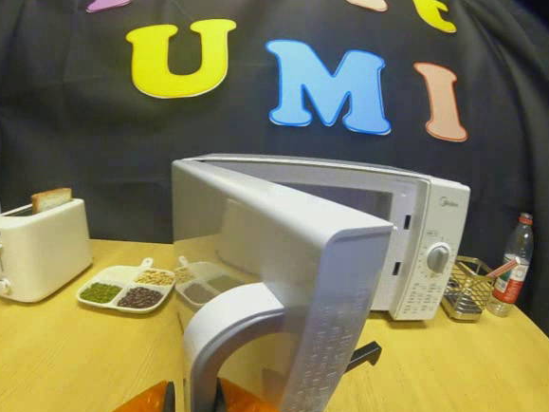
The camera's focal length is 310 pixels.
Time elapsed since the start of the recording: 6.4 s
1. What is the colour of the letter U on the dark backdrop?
Yellow
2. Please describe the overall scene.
A microwave with its door open stands on a wooden table in front of a dark curtain decorated with colourful letters. To the left are a toaster holding a slice of bread and a divided dish of beans or grains, while a wire basket and a bottle stand to the right. Orange gripper tips are visible at the bottom edge.
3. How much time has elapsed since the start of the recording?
6.4 s
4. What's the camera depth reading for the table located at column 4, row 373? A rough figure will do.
Roughly 207 millimetres.
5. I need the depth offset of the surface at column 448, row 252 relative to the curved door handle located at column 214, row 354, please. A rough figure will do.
Roughly 287 millimetres.
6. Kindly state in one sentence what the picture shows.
The picture shows an open microwave on a table, with a toaster, a divided dish, a wire basket and a bottle arranged around it.
